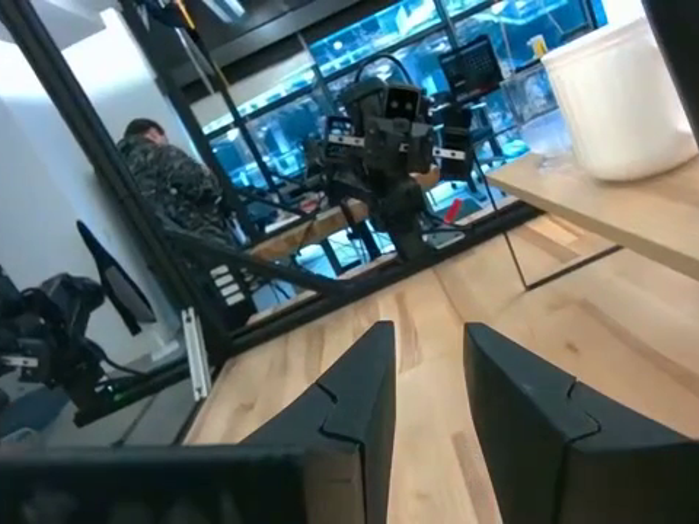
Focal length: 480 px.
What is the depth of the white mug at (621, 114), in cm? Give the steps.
True size ≈ 8.8 cm
Edge pixels: (590, 34), (646, 176)
Apparent size = √((646 − 590)² + (176 − 34)²) = 153 px
Depth = focal length × true size / apparent size = 480 × 8.8 / 153 = 27.6 cm
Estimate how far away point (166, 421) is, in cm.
67.0
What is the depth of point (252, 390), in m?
0.640
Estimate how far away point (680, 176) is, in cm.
26.9
